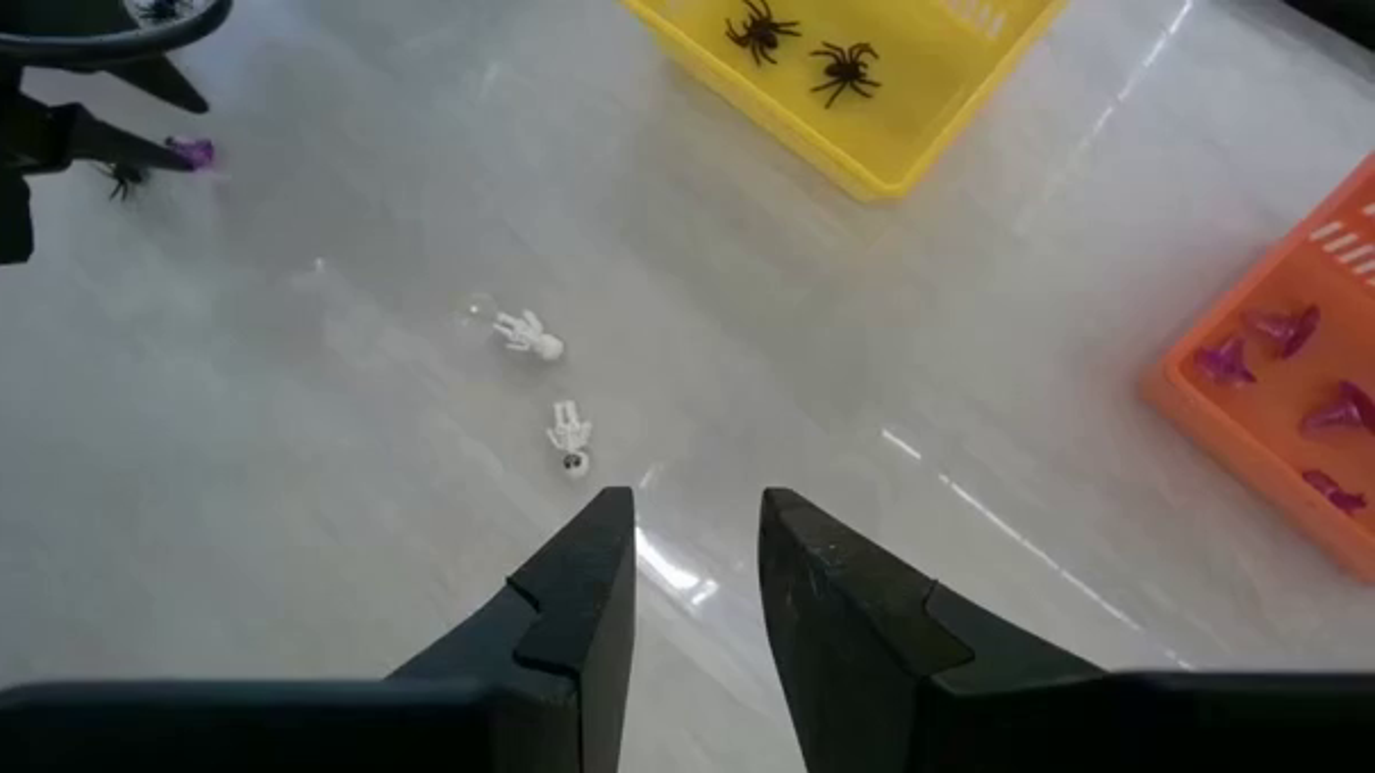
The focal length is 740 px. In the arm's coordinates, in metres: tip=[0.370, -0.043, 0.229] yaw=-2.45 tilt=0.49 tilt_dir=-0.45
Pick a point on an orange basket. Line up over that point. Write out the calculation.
Orange basket: at (1285, 362)
Going straight down, the gripper lands at: (776, 491)
Gap right in the image ≈ 0.210 m
Gap up in the image ≈ 0.055 m
Image right, in the arm's axes = (cos(yaw), sin(yaw)) = (cos(-2.45), sin(-2.45)) = (-0.770, -0.638)
Image up, in the arm's axes = (-sin(yaw), cos(yaw)) = (0.638, -0.770)
Move = gap right × image right + gap up × image up = 0.210 × (-0.770, -0.638) + 0.055 × (0.638, -0.770) = (-0.127, -0.176) m
Goal = tip + move = (0.370, -0.043) + (-0.127, -0.176) = (0.243, -0.219) m
Distance to move = √((-0.127)² + (-0.176)²) = 0.217 m
Lined up to begin with (within 0.02 m)? 0.217 ≥ 0.02, so no
